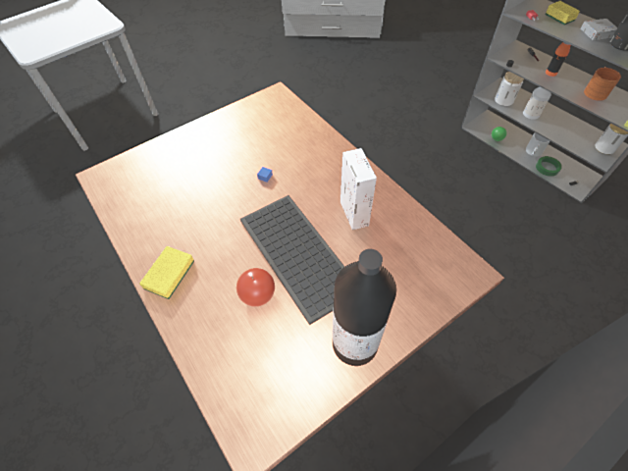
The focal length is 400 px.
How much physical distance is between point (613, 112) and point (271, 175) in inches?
51.79

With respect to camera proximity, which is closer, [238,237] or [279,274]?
[279,274]

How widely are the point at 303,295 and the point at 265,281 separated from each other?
0.283 feet

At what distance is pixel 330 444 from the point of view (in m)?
1.200

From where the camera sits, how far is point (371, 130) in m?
1.976

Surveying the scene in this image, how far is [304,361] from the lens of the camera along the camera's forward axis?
74.0cm

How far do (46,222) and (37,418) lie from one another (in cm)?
81.4

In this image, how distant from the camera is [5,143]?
1.977 m

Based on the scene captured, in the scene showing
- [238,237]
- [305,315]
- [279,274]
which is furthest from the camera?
[238,237]

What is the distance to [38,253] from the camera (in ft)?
5.277

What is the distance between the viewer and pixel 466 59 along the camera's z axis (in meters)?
2.292

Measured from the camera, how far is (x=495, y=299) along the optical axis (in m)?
1.453

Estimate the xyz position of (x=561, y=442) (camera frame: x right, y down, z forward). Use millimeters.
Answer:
(209, 174, 337)

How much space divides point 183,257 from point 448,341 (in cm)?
96.1

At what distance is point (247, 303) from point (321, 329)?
0.494 ft

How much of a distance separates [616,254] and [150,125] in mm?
2158

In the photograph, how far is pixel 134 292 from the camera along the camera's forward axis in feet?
4.921

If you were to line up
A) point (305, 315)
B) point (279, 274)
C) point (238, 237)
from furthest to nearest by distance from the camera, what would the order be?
1. point (238, 237)
2. point (279, 274)
3. point (305, 315)

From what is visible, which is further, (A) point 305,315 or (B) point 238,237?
(B) point 238,237

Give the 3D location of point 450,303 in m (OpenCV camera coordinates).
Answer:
(0.274, 0.136, 0.799)

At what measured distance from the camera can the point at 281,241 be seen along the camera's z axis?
34.40 inches

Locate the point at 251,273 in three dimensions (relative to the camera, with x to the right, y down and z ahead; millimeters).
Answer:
(-120, 73, 769)
